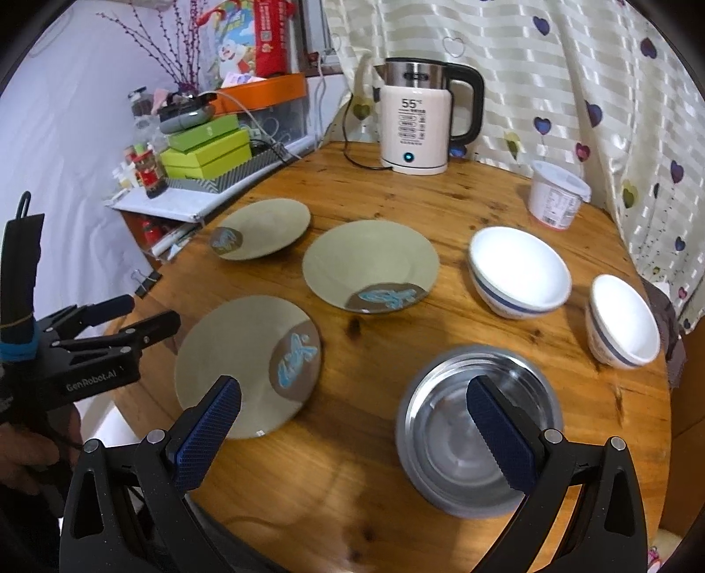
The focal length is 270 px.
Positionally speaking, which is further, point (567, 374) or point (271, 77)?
point (271, 77)

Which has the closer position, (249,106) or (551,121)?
(551,121)

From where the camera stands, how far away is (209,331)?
0.26 metres

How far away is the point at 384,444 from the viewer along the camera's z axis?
187 millimetres

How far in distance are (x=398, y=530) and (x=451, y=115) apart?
605 mm

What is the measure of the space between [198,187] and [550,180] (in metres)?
0.70

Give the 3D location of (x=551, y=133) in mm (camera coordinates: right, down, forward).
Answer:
(475, -394, 421)

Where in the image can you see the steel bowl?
[476,432]

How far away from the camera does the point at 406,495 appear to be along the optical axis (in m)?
0.16

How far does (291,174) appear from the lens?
51.5 cm

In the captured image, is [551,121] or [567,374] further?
[551,121]

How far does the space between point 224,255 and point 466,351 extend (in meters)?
0.30

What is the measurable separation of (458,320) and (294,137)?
733 mm

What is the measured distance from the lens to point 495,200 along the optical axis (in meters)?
0.41

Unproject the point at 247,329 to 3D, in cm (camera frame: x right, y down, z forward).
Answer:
(-10.6, 3.0, 26.1)

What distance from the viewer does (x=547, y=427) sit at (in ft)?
0.48

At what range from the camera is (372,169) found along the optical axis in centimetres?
50.3

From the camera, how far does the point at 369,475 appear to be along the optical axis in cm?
17.1
